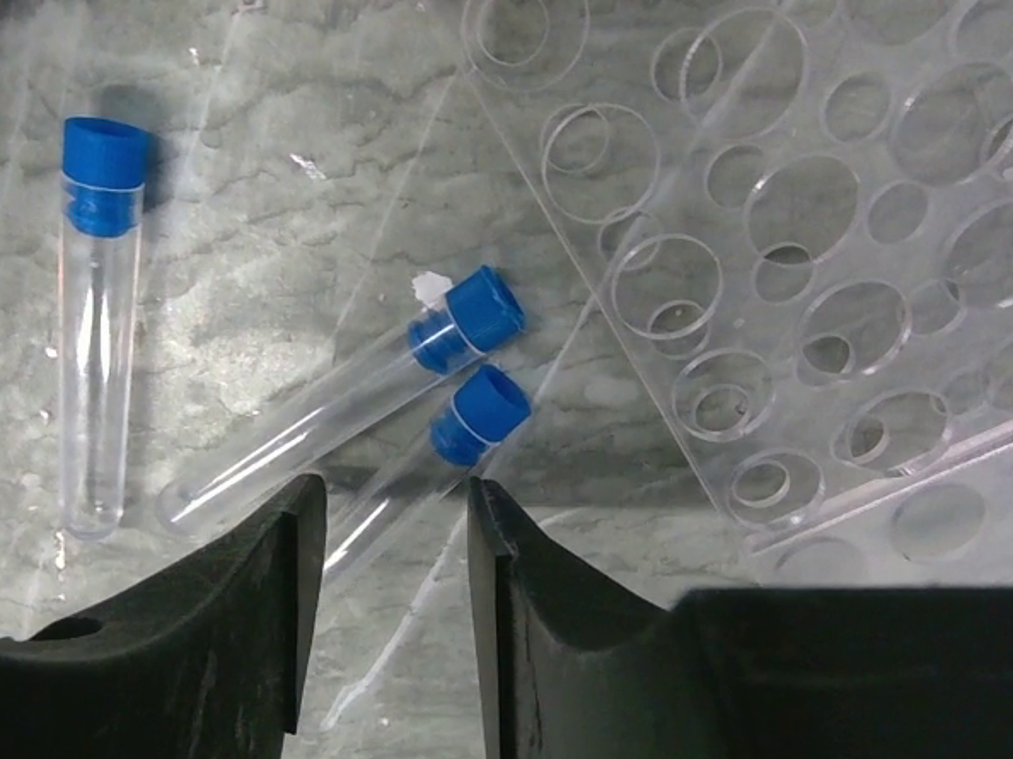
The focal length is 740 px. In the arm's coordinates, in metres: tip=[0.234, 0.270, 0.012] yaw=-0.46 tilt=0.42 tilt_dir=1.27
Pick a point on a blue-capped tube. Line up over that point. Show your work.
Blue-capped tube: at (457, 331)
Going straight down, the gripper lands at: (398, 483)
Error right in the picture: about 0.012 m
Error up in the picture: about 0.035 m
Picture right, in the arm's axes = (cos(yaw), sin(yaw)) = (cos(-0.46), sin(-0.46)) = (0.896, -0.444)
Picture up, in the arm's axes = (-sin(yaw), cos(yaw)) = (0.444, 0.896)
Move = error right * picture right + error up * picture up = 0.012 * (0.896, -0.444) + 0.035 * (0.444, 0.896) = (0.026, 0.026) m
Goal = tip + move = (0.234, 0.270) + (0.026, 0.026) = (0.260, 0.296) m
Length of the move = sqrt(0.026^2 + 0.026^2) = 0.037 m
Lined up before moving (within 0.02 m)? 0.037 >= 0.02, so no
